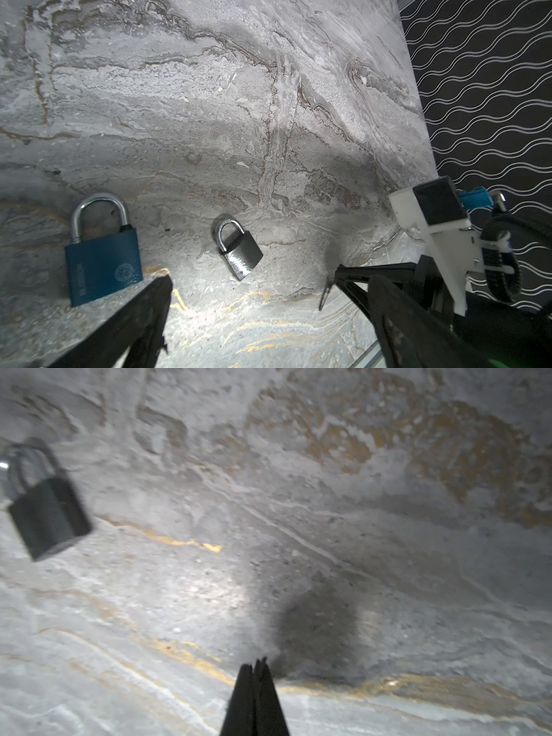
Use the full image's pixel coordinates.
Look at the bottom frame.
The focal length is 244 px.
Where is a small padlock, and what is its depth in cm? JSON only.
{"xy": [47, 515], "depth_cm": 11.3}
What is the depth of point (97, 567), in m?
0.13
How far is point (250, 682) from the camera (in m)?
0.08
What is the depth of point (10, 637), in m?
0.15
